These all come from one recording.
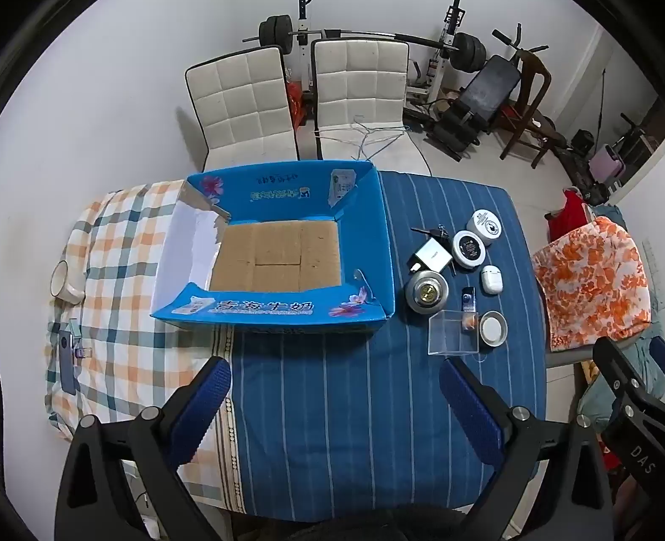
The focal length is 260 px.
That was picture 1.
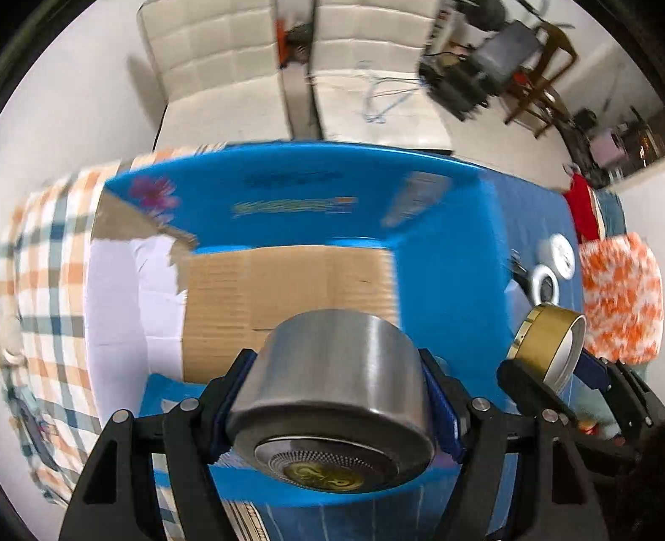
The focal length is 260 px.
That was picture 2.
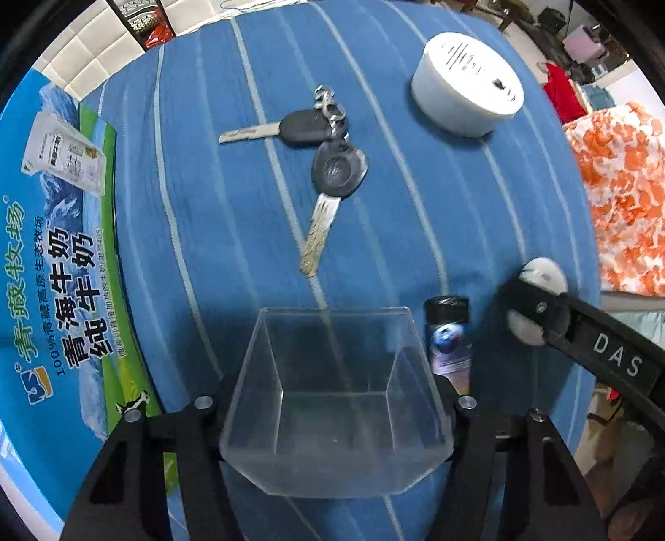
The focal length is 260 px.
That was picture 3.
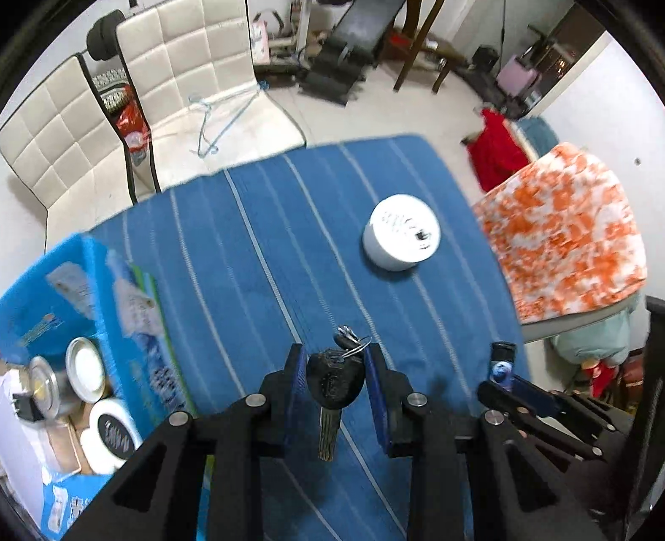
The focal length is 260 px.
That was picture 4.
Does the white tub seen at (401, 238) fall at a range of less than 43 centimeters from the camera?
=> yes
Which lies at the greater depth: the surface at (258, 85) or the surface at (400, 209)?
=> surface at (258, 85)
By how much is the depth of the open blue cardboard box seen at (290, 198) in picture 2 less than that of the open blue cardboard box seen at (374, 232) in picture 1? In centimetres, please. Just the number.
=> 14.2
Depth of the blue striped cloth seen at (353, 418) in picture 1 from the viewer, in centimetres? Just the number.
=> 34.6
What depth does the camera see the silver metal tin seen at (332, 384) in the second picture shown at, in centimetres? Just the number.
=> 6.8
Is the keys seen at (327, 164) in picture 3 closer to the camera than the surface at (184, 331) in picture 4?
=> yes
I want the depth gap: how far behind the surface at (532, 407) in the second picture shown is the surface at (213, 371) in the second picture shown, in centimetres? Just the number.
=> 15.3
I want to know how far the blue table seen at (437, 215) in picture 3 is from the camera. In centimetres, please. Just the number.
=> 13.1
